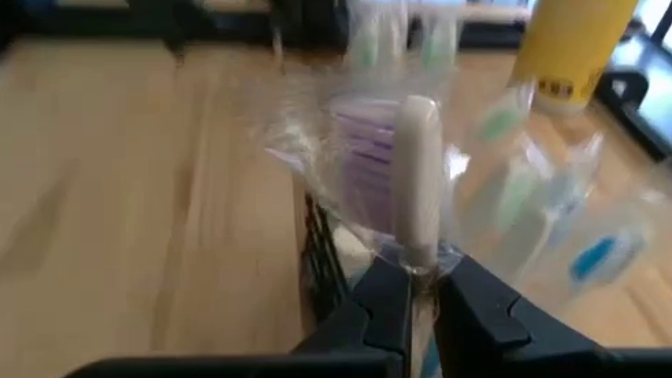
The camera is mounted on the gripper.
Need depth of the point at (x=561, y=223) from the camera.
Approx. 14.1 centimeters.
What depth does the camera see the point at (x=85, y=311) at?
Approx. 31.9 centimeters.
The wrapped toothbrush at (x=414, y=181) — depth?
Approx. 9.0 centimeters.
